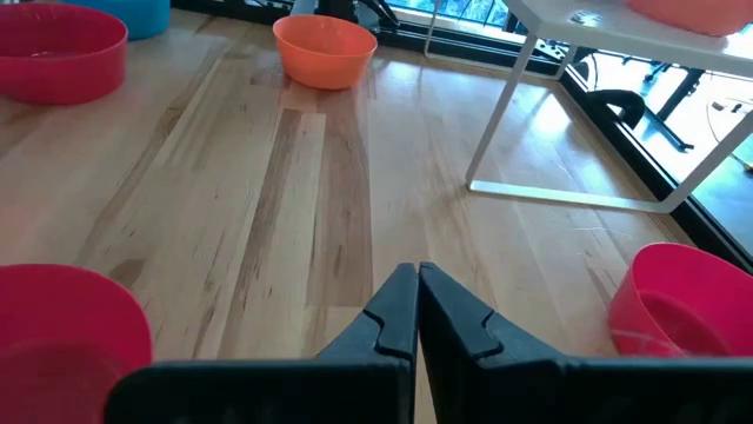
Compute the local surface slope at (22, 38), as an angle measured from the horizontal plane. 80 degrees.
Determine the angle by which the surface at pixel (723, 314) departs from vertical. 13 degrees.
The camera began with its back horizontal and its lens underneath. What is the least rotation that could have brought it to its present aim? 47 degrees.
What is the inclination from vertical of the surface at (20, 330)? 19 degrees.
